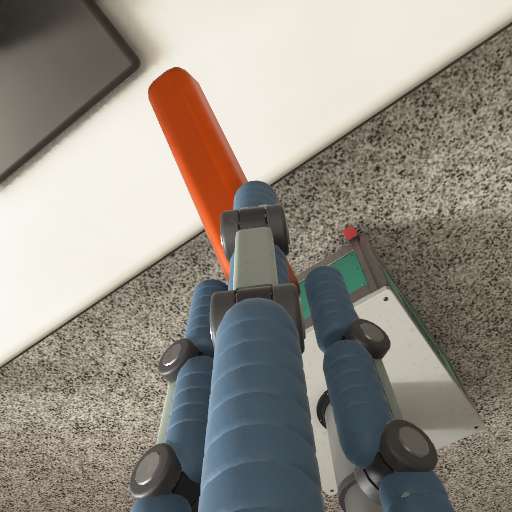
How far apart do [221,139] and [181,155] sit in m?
0.019

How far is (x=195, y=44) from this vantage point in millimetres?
406

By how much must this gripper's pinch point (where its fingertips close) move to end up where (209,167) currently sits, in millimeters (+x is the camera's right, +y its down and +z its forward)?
(-23, -46, 25)

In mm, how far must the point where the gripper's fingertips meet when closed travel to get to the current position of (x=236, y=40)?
299

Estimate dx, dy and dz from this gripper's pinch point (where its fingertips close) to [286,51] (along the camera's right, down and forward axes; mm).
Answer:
(23, -184, 234)

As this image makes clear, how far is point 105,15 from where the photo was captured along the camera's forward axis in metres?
0.387

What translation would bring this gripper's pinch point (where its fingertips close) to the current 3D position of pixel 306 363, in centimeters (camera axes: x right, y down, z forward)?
(11.6, 24.7, 95.8)

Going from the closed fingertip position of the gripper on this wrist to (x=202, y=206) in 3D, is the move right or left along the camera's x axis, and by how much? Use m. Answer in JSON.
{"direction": "left", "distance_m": 0.026}

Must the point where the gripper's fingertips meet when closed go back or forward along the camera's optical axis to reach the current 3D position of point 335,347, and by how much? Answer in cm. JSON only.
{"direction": "back", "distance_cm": 2.6}

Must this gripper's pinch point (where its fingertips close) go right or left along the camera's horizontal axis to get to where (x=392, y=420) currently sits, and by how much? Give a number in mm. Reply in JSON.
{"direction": "right", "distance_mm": 32}

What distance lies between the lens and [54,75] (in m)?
0.403

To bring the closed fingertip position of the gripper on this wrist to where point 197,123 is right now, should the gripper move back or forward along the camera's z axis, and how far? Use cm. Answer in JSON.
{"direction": "forward", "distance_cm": 3.4}

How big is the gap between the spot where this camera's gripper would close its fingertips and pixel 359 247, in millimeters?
1084

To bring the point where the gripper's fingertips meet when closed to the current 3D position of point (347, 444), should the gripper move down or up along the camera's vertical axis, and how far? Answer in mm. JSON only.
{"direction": "down", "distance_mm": 41}

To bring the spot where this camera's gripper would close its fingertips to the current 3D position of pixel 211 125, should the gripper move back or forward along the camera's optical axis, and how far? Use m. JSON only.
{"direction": "forward", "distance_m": 0.036}

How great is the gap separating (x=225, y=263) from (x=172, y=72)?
0.099 meters

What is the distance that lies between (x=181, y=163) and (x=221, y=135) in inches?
0.89

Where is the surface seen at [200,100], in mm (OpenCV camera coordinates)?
(-25, -71, 219)

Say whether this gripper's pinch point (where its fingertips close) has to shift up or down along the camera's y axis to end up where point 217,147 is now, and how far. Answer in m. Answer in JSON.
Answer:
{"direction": "up", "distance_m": 0.055}

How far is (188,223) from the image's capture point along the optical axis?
1.601ft
